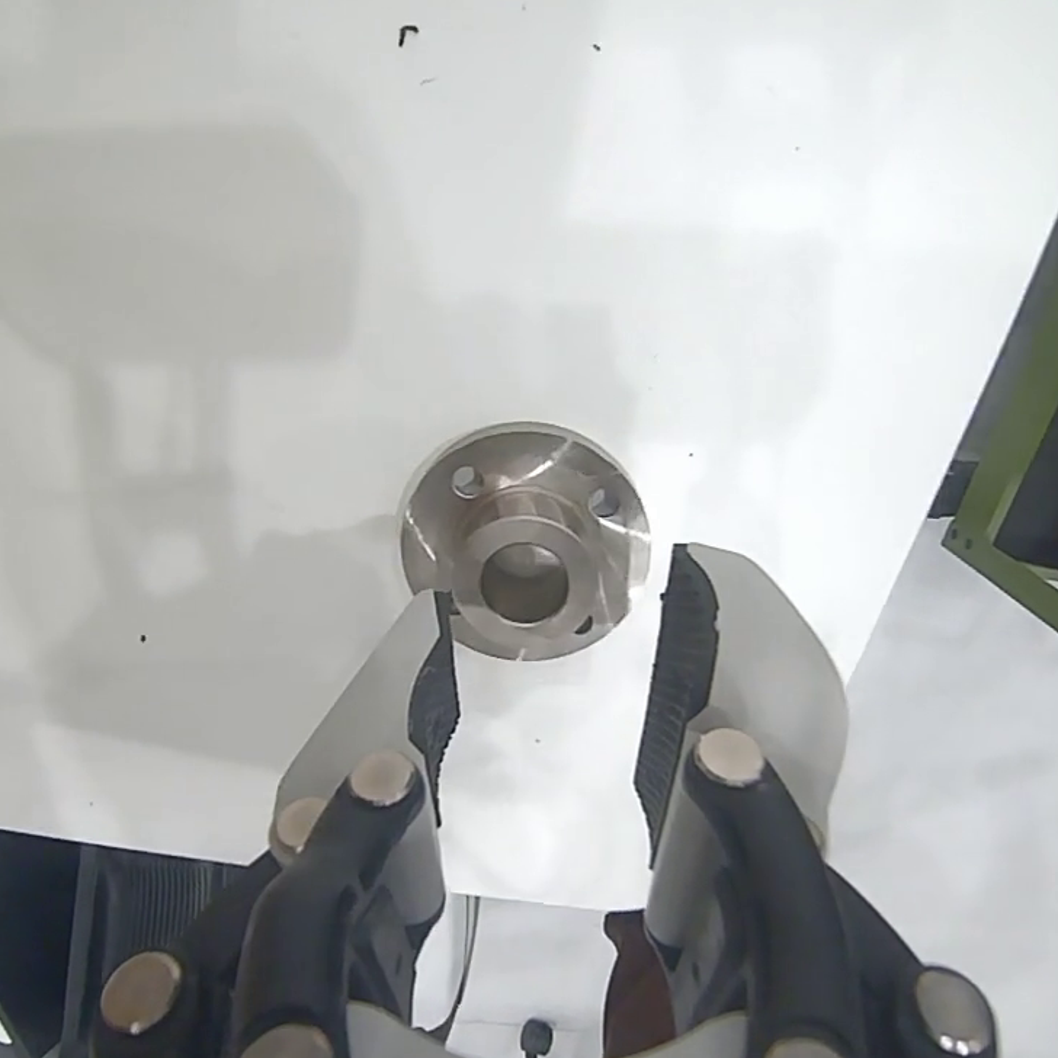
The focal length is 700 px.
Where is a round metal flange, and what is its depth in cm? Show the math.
Position in the image: (525, 561)
Edge pixels: (442, 449), (610, 628)
Size in pixels = √((610 − 442)² + (628 − 449)²) = 245 px
Actual size ≈ 5.5 cm
Distance from the camera = focal length × actual size / size in pixels = 700 × 5.5 / 245 = 15.7 cm
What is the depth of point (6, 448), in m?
0.152
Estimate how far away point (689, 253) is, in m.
0.134
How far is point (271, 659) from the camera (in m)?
0.178
